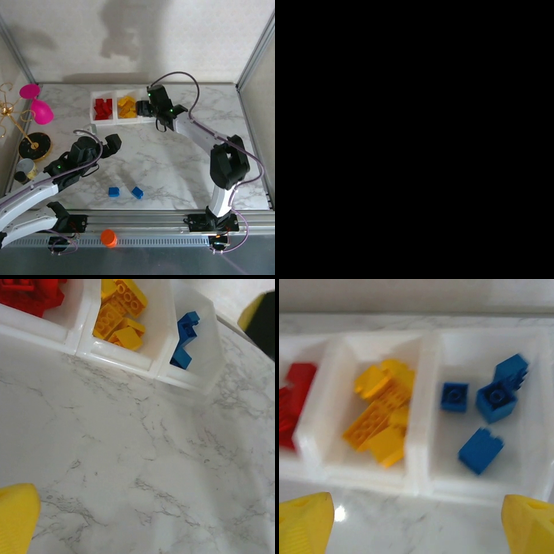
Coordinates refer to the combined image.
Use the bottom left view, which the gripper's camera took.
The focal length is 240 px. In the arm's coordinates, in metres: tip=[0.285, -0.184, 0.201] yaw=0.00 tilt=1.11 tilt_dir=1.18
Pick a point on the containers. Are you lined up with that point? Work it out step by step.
Containers: pixel (84, 333)
Going straight down, the gripper lands at: (41, 519)
Offset right in the picture: about -0.007 m, ignoring height (the point only appears right of the landing spot because of the viewpoint)
Offset up in the picture: about 0.204 m
Picture right, in the arm's axes = (cos(yaw), sin(yaw)) = (cos(0.00), sin(0.00)) = (1.000, 0.000)
Picture up, in the arm's axes = (-sin(yaw), cos(yaw)) = (0.000, 1.000)
Move = offset right * picture right + offset up * picture up = -0.007 * (1.000, 0.000) + 0.204 * (0.000, 1.000) = (-0.007, 0.204) m
Target = tip + move = (0.285, -0.184) + (-0.007, 0.204) = (0.278, 0.020) m
Length of the move = sqrt((-0.007)^2 + 0.204^2) = 0.204 m
Lined up (within 0.02 m)? 0.204 >= 0.02, so no
